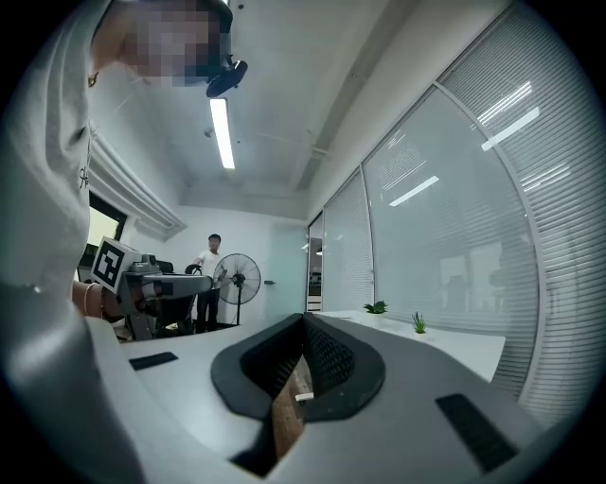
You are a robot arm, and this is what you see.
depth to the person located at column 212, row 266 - 2.0 m
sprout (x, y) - column 418, row 324
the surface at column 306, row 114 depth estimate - 1.8 m
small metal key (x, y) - No small metal key visible
